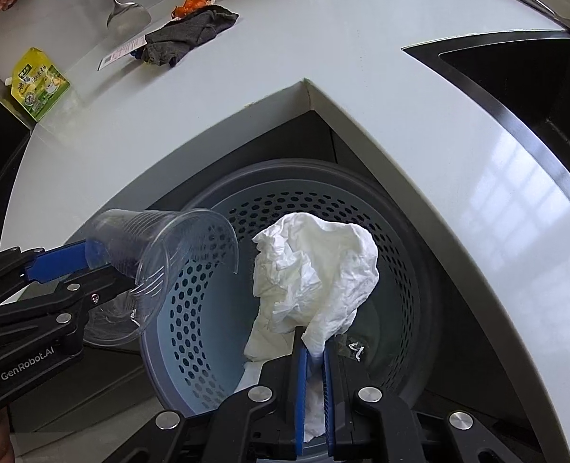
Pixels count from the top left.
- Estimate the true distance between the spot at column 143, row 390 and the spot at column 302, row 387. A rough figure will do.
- 97 centimetres
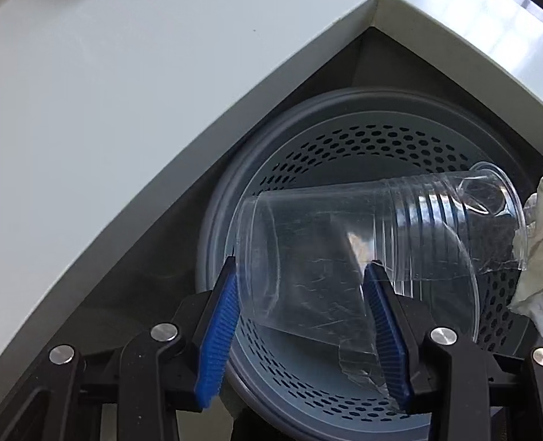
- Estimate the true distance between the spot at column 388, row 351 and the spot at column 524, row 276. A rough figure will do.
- 10 centimetres
